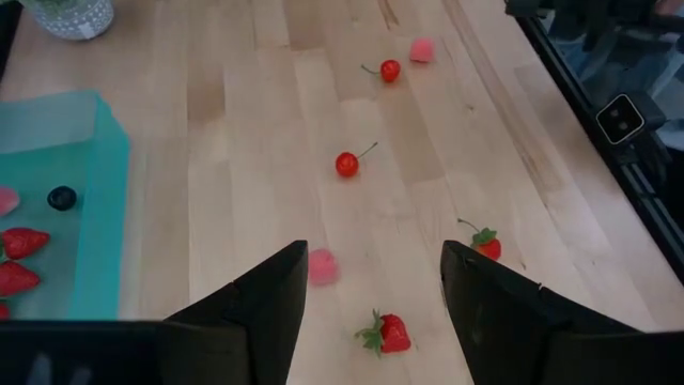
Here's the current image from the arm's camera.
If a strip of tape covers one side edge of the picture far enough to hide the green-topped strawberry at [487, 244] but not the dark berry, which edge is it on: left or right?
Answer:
Right
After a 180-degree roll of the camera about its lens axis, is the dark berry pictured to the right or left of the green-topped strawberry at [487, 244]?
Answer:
Right
